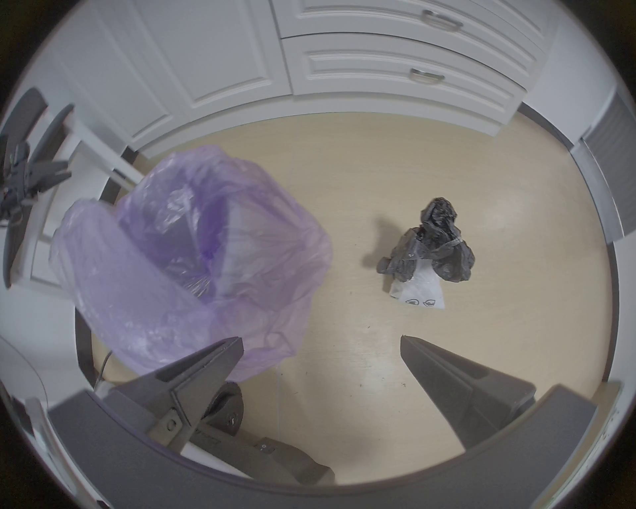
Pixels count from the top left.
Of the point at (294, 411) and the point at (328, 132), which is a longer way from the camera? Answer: point at (328, 132)
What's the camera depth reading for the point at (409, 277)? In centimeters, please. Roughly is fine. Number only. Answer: 25
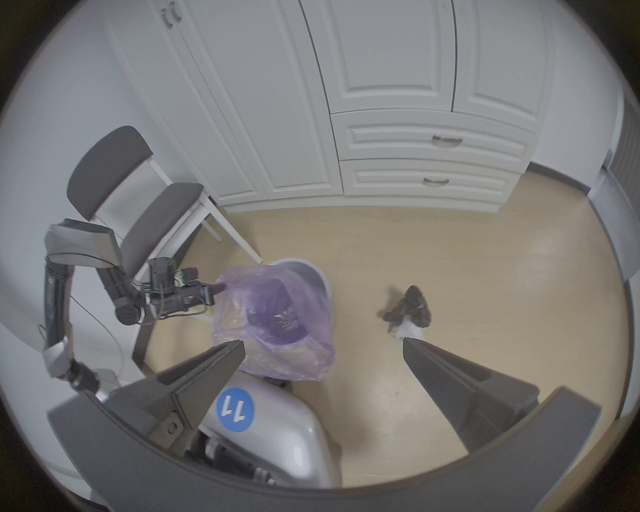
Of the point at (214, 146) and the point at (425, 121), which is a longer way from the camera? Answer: point at (214, 146)
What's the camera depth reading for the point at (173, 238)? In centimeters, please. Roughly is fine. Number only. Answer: 40
